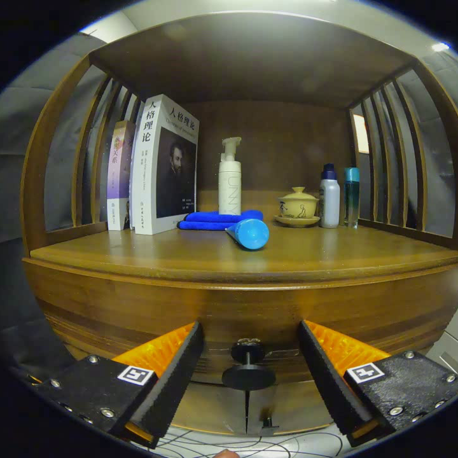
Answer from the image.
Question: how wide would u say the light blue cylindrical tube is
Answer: About 3.4 centimeters

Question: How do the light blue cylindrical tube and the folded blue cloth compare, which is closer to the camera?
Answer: The light blue cylindrical tube

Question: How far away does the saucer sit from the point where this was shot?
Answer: About 36.7 centimeters

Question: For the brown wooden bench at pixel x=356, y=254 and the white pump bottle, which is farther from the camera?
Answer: The white pump bottle

